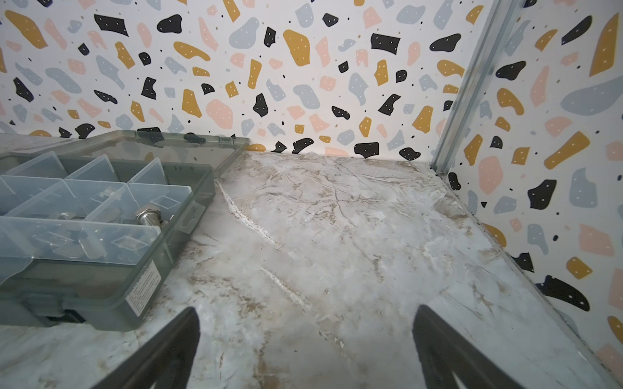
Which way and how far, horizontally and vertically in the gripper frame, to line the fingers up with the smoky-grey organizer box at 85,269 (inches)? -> Left 9.0 inches; down 3.1 inches.
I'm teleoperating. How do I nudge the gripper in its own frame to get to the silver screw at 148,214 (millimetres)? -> Left 178 millimetres; down 40 millimetres; forward 144 millimetres.
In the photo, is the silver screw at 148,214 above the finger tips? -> Yep.
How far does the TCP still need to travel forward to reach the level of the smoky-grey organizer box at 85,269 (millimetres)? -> 104 millimetres.
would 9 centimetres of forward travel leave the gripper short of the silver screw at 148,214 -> Yep.
